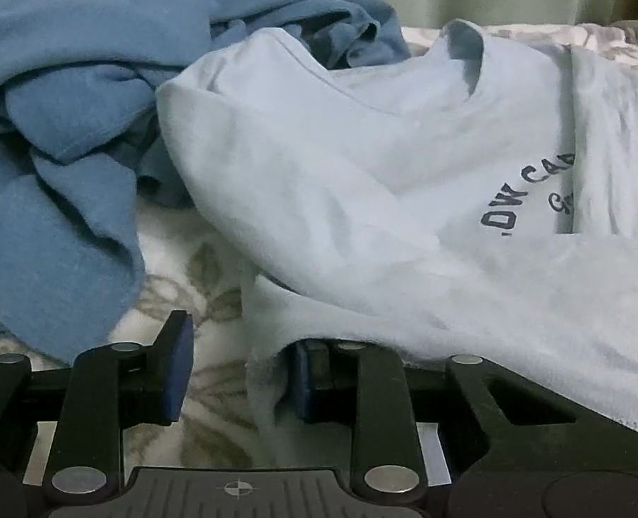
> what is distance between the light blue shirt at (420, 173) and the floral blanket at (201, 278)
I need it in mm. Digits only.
105
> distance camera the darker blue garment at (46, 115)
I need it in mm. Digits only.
208
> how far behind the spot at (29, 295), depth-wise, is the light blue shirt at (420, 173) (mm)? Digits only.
48
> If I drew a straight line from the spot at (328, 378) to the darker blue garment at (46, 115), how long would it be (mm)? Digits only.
185
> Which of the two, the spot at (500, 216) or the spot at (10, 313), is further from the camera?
spot at (500, 216)
